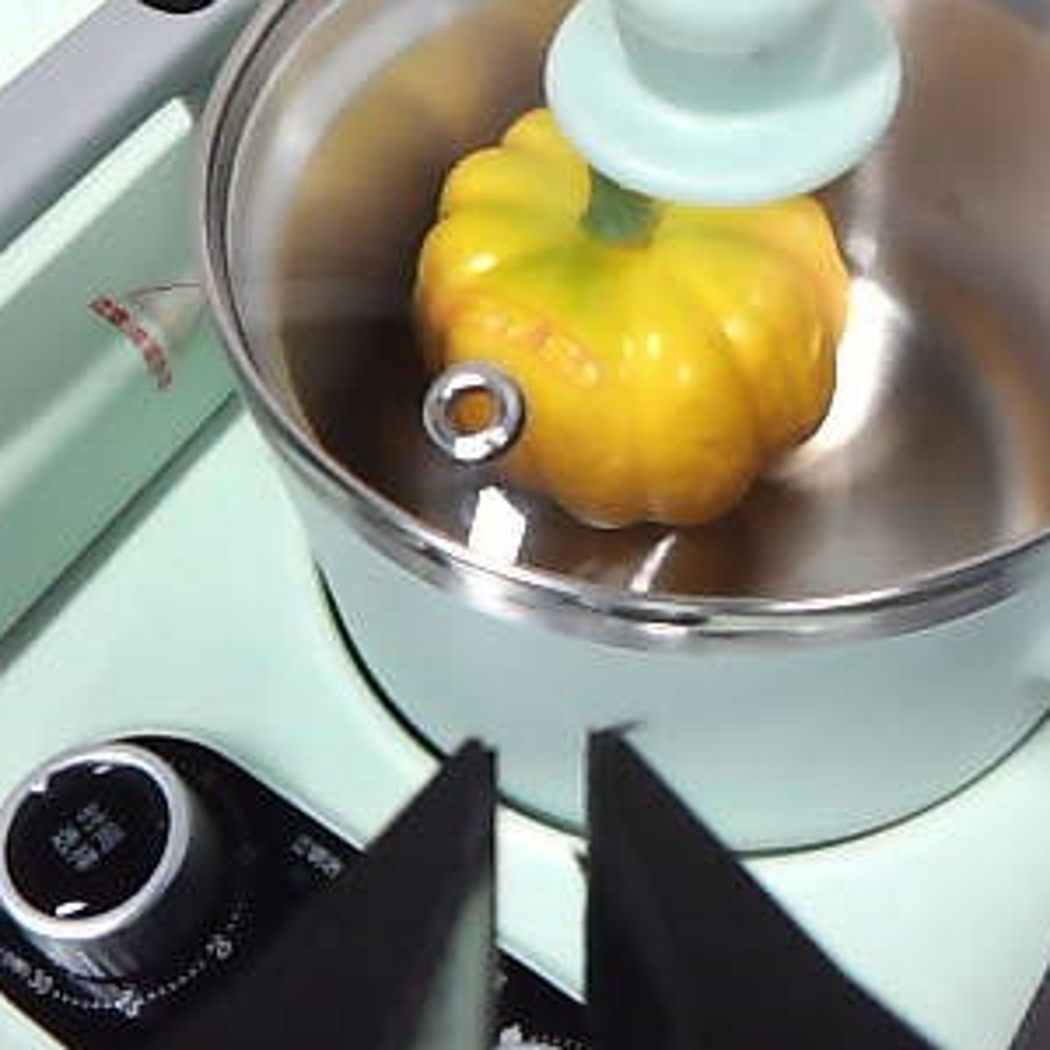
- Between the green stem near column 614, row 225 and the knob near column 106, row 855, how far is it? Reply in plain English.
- Around 13.4 centimetres.
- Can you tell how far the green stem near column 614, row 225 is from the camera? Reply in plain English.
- 27.5 centimetres.
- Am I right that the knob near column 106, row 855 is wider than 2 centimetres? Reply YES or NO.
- YES.
